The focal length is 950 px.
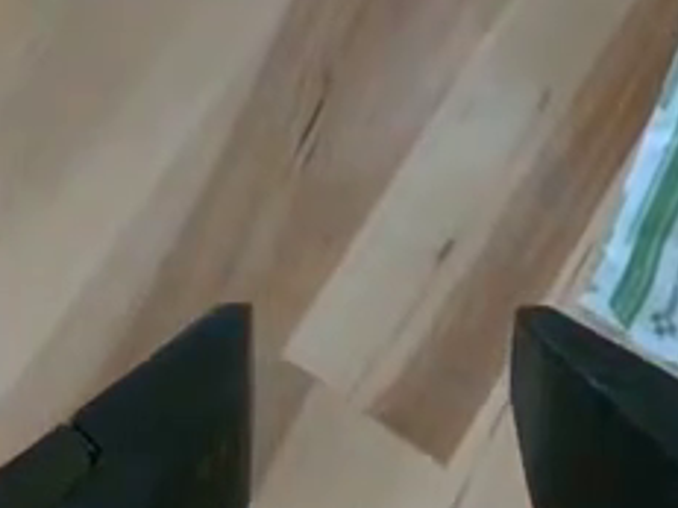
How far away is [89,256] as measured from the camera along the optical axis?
20.9 cm

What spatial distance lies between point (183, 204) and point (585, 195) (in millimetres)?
94

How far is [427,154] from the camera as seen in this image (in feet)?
0.73

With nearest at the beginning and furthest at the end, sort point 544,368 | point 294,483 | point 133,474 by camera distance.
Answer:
point 133,474 < point 544,368 < point 294,483

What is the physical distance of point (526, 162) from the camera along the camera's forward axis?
0.741 feet

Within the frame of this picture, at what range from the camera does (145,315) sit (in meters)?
0.21

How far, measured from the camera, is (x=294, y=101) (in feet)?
0.72

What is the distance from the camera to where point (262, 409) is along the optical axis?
21.0 centimetres

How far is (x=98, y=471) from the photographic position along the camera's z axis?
67 mm

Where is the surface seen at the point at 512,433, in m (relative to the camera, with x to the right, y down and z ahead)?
(0.038, 0.040, 0.217)

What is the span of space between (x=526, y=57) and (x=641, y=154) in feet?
0.12

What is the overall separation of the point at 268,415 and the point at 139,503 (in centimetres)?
14.9

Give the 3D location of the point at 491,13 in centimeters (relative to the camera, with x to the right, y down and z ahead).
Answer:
(3.7, -5.9, 22.9)

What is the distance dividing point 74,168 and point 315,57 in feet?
0.20

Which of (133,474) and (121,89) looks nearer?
(133,474)

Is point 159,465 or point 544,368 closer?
point 159,465

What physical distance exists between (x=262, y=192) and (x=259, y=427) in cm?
5.2

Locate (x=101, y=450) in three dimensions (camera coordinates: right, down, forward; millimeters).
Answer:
(-18, 14, 70)

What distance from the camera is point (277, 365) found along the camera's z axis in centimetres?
21.2

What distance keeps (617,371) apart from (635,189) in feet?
0.49

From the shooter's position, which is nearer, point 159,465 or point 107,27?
point 159,465

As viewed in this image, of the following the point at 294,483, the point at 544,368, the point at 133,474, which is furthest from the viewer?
the point at 294,483

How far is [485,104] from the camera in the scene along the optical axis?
22.6 cm
